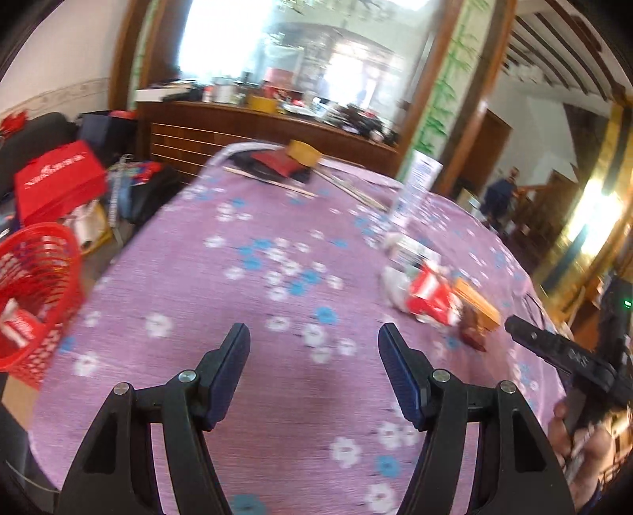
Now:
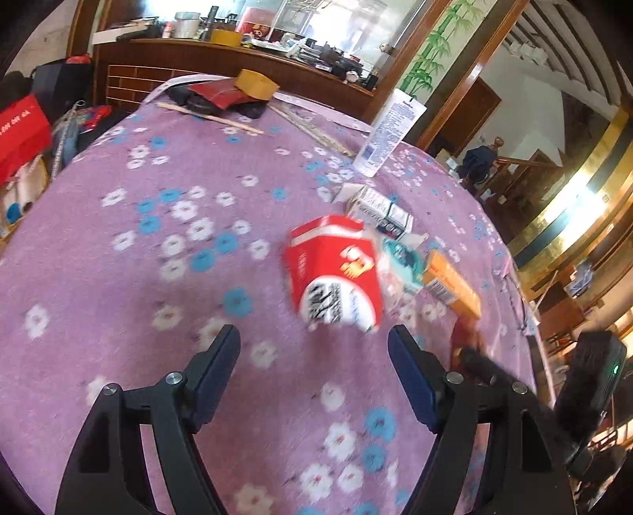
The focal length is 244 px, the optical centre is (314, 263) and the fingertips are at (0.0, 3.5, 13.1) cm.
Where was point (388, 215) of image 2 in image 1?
[421, 254]
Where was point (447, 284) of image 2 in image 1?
[470, 301]
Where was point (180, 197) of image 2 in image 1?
[270, 245]
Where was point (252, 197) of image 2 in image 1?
[321, 246]
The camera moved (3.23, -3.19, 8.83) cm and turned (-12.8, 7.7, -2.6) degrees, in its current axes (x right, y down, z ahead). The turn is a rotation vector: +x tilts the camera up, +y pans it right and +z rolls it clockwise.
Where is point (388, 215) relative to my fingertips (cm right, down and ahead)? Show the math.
Match in image 1: (421, 254)
Lens distortion: too large to triangulate
Estimated depth ~ 27.1 cm
Right of the camera ~ 8.6 cm
Down from the camera ~ -5.6 cm
Offset = (right, down, depth) - fingertips = (8.6, -5.6, 27.1) - (0.0, 3.5, 13.1) = (8.6, -9.1, 14.0) cm
Between the fingers? no
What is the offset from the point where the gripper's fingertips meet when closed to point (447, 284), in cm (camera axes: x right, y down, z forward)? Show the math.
Match in image 1: (470, 301)
Lens distortion: too large to triangulate
Estimated depth ~ 25.8 cm
Right of the camera ~ 15.8 cm
Down from the camera ~ 2.5 cm
Offset = (right, down, depth) - fingertips = (15.8, 2.5, 25.8) - (0.0, 3.5, 13.1) = (15.8, -1.0, 12.7) cm
Between the fingers? no
